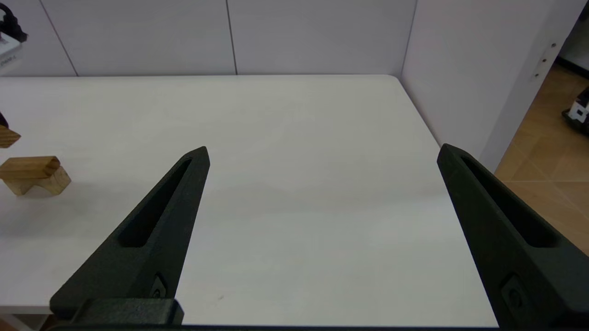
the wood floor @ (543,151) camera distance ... 1.82 m
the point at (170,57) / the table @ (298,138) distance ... 0.38 m
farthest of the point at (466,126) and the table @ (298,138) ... the table @ (298,138)
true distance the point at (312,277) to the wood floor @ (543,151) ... 2.17 m
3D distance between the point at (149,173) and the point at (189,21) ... 0.36 m
